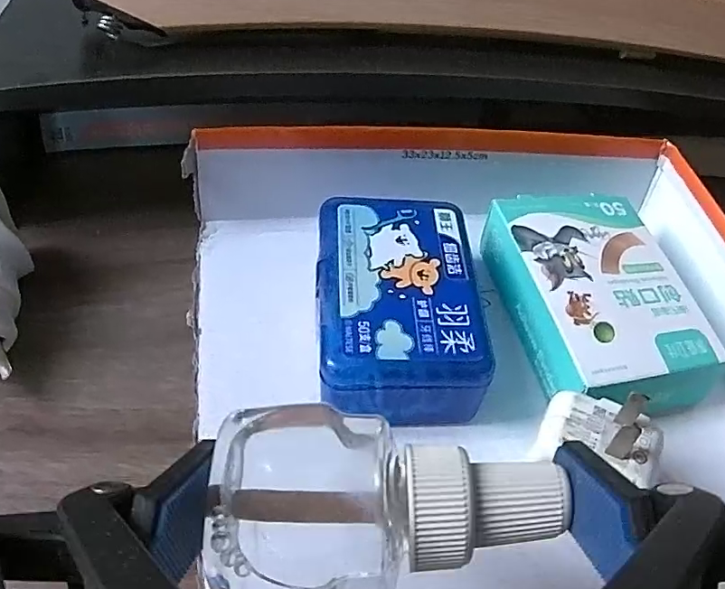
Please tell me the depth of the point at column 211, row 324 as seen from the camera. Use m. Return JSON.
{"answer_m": 0.264}

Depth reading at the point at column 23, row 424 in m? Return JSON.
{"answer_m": 0.225}

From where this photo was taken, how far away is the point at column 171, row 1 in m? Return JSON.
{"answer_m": 0.256}

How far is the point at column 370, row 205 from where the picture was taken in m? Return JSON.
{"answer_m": 0.269}

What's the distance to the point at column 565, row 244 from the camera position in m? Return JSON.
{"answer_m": 0.266}

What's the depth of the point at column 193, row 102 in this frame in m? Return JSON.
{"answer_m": 0.263}

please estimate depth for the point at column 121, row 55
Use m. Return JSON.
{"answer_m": 0.260}

